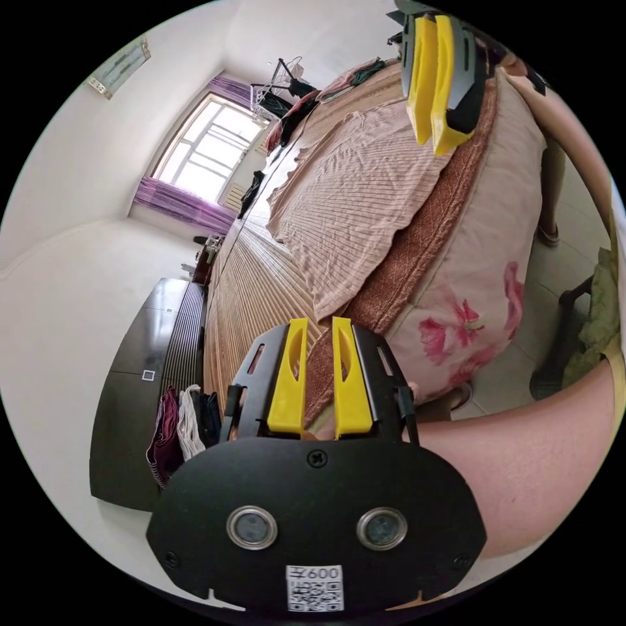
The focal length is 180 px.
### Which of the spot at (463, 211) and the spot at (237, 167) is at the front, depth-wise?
Going with the spot at (463, 211).

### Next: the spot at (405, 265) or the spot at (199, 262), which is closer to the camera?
the spot at (405, 265)

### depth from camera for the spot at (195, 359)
I'd say 1.28m.

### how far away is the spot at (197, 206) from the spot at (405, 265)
The distance is about 4.89m.

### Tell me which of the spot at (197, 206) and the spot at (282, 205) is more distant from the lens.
The spot at (197, 206) is deeper.

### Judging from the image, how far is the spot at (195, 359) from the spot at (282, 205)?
Around 1.32m, point to point.

